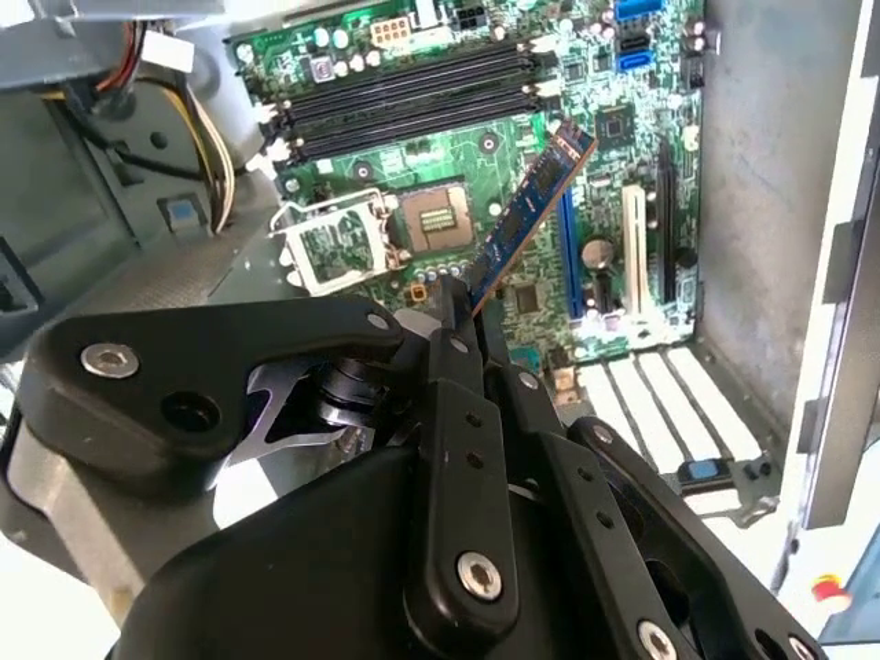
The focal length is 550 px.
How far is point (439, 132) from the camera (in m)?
0.31
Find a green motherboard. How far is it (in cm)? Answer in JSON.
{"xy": [550, 57], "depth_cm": 27.6}
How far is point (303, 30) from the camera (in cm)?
28.4
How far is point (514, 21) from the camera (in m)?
0.28
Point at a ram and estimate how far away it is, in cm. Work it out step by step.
Pixel: (530, 206)
Edges: (469, 290), (582, 129)
Apparent size = sqrt((582 - 469)^2 + (290 - 129)^2) = 197 px
True size: about 5.2 cm
Depth = focal length * true size / apparent size = 550 * 5.2 / 197 = 14.5 cm
